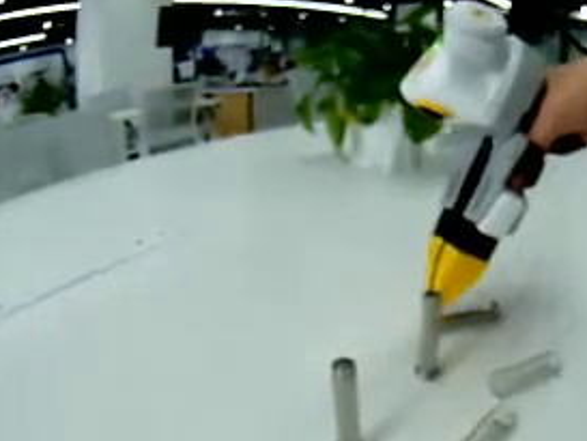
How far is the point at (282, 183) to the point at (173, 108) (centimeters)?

Around 266.2 centimeters

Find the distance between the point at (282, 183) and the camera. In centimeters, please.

Around 74.8 centimeters

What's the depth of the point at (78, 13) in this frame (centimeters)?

Around 509.0 centimeters

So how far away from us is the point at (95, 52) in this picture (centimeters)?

Around 499.6 centimeters

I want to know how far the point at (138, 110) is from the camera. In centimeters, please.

Around 307.2 centimeters

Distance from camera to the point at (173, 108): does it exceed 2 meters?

Yep

